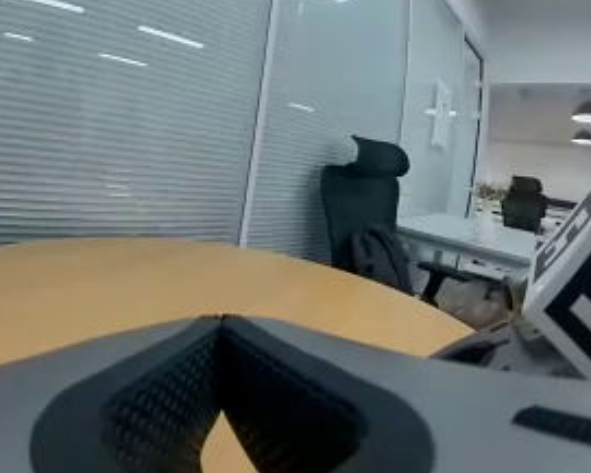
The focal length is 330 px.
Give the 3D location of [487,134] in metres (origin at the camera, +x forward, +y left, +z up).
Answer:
(3.251, -2.060, 0.979)

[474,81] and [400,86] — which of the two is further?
[474,81]

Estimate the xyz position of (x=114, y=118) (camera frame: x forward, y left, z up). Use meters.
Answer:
(0.718, 0.462, 0.294)

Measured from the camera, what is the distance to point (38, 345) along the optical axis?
1.106 feet

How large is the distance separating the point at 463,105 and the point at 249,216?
2.43m

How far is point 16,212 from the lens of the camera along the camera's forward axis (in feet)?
2.01

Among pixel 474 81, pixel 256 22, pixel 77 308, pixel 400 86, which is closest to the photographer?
pixel 77 308

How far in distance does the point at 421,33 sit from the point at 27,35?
2109 millimetres

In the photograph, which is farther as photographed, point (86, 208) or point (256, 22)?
point (256, 22)

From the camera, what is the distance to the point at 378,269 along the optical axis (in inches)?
50.57

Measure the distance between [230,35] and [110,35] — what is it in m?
0.39

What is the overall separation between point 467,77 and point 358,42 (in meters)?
1.89

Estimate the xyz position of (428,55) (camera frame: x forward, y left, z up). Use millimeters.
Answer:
(1934, -922, 1128)

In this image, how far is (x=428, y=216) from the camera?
2259mm

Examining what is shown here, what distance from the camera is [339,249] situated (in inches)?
51.67

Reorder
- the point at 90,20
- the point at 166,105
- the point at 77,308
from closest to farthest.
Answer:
the point at 77,308 < the point at 90,20 < the point at 166,105

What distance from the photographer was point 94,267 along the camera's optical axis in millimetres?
607

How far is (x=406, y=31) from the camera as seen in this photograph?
5.465ft

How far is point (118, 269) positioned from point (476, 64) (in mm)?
3608

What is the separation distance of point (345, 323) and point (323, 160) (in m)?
0.90

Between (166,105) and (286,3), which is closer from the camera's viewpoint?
(166,105)

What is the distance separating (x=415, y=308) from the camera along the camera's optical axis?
27.82 inches

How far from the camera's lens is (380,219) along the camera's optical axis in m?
1.52
